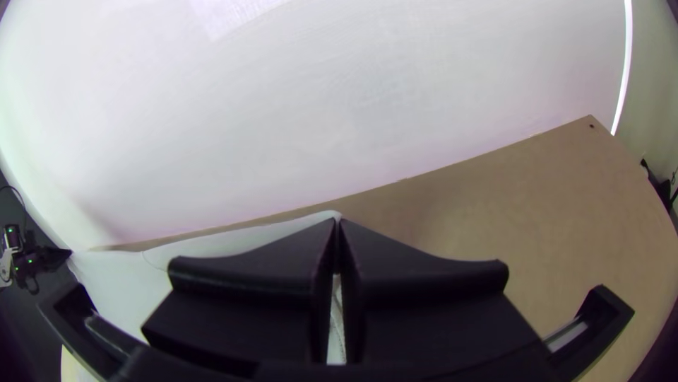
<question>So how far away from us is the point at (x=407, y=218) in this picture, in m? Digits only.</question>
<answer>0.192</answer>
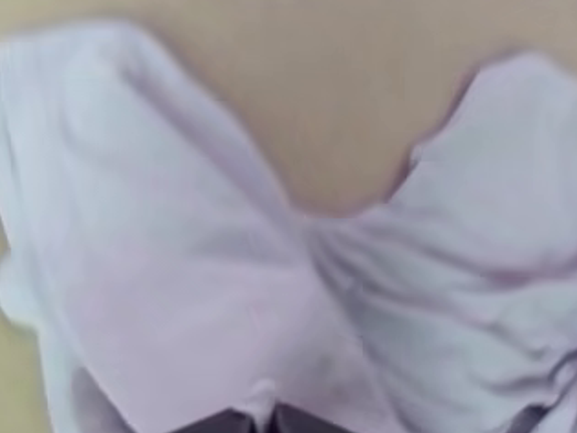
<question>So how far away from us is the point at (x=233, y=54) in this picture, in m? Digits only.</question>
<answer>0.321</answer>
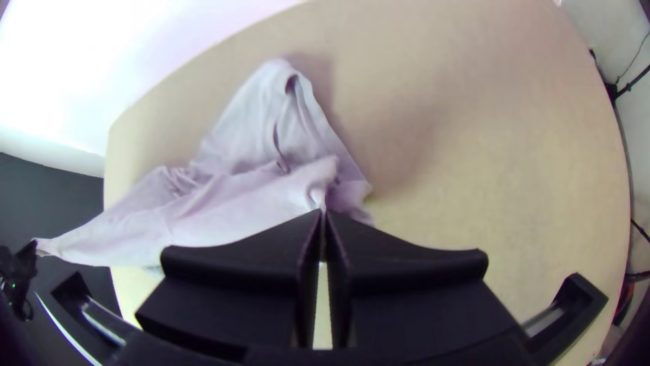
<question>So how far away from us is the point at (x=520, y=192) in this picture, in m? Digits only.</question>
<answer>0.179</answer>
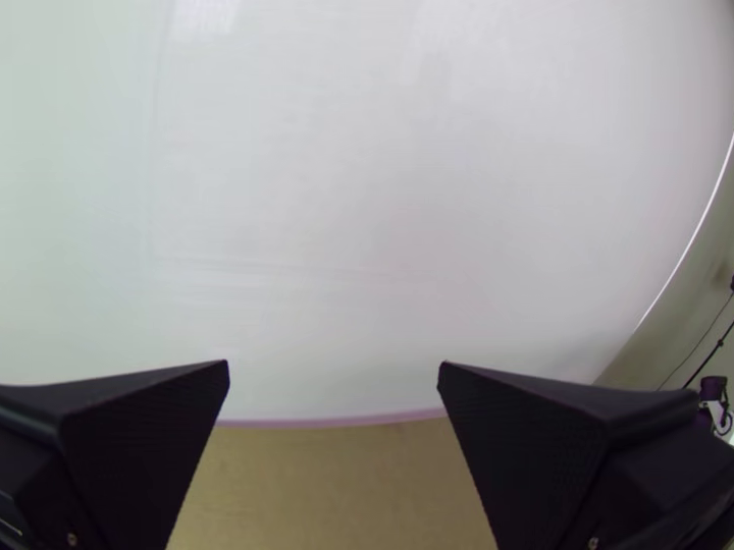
<question>So how far away from us is the point at (x=418, y=272) in this picture, in m? Digits only.</question>
<answer>0.424</answer>
